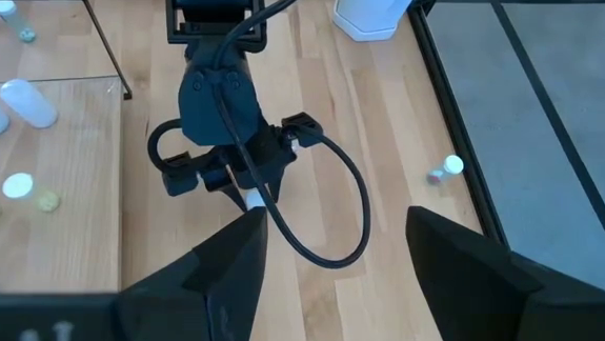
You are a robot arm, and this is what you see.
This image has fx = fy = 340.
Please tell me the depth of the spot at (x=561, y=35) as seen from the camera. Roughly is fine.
Approx. 2.07 meters.
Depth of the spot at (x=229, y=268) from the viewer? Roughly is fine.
Approx. 0.07 meters.
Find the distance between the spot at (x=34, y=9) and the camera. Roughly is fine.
Approx. 0.54 meters.
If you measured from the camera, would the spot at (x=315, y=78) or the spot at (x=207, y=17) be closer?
The spot at (x=207, y=17).
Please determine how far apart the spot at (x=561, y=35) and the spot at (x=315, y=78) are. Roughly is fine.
Approx. 2.28 meters.
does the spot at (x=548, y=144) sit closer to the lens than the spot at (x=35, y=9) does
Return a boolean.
False
